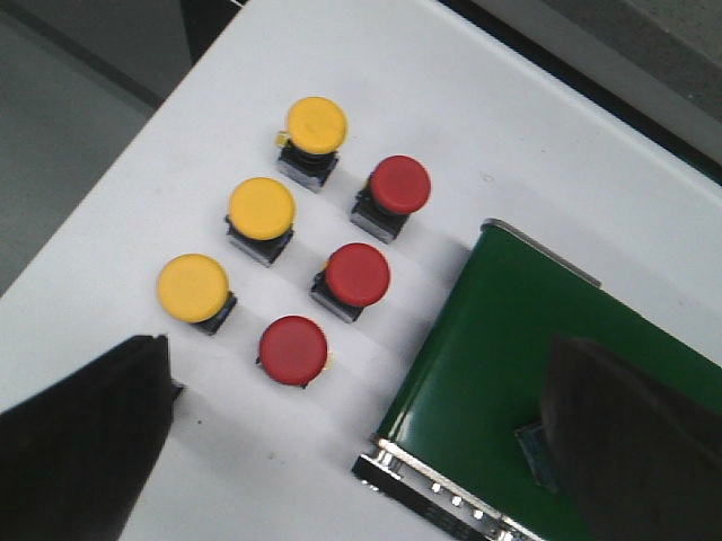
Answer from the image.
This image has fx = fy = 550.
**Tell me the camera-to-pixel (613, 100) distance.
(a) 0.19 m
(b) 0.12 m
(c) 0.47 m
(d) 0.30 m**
c

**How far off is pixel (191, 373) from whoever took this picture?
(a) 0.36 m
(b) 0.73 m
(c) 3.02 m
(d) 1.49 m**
a

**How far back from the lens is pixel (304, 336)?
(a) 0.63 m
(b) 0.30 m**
b

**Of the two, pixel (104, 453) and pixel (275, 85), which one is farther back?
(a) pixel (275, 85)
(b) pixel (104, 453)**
a

